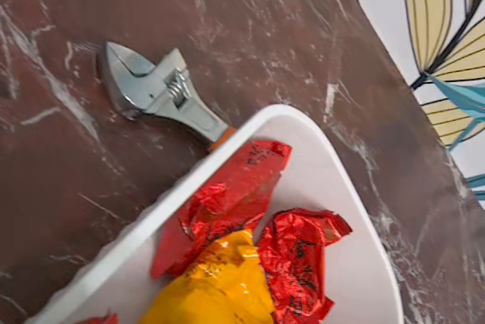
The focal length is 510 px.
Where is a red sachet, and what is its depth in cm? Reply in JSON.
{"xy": [228, 205], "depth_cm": 23.7}
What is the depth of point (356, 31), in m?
0.525
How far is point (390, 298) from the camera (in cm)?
31.4
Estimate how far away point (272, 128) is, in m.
0.270
